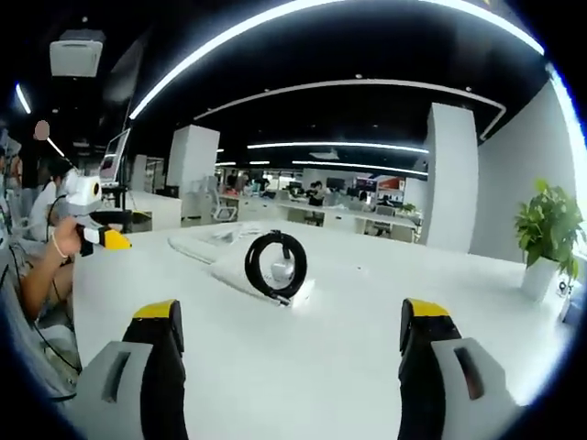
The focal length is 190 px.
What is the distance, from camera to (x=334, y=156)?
489.9 cm

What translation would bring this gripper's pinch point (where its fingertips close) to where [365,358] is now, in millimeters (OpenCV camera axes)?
(83, 123, 60)

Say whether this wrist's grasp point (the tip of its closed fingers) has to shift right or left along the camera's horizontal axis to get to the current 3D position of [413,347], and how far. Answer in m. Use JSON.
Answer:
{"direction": "right", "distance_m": 0.045}

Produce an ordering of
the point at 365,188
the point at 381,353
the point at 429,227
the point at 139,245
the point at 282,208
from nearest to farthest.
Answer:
the point at 381,353
the point at 139,245
the point at 429,227
the point at 282,208
the point at 365,188

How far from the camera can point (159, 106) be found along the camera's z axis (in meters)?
3.185

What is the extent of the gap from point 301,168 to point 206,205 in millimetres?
2634

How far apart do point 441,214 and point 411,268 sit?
7.820ft

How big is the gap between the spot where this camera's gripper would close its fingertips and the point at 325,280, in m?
0.312

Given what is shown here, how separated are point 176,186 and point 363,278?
5000 mm

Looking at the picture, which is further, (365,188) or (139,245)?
(365,188)

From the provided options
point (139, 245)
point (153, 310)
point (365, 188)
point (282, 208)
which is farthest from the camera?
point (365, 188)

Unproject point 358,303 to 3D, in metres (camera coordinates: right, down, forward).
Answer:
(0.123, 0.157, 0.322)

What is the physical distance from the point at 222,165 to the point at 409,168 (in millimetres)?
5319

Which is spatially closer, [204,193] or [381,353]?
[381,353]

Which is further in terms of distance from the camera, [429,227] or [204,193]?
[204,193]

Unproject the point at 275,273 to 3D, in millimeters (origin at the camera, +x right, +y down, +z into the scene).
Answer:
(-25, 84, 293)

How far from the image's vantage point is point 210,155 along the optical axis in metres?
4.705

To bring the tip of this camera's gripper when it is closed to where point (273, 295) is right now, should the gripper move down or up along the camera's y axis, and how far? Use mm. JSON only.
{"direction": "down", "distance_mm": 47}

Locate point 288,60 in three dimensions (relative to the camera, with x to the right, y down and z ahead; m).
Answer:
(-0.047, -2.240, 2.030)

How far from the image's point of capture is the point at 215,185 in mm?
3818

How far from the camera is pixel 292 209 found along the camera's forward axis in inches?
127.24

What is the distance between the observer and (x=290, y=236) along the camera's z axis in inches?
11.05

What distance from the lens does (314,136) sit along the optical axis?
466.6cm

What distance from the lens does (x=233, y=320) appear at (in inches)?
9.89

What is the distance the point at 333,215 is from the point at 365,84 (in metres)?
2.126

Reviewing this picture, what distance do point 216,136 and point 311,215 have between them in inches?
138.92

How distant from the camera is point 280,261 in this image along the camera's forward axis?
11.72 inches
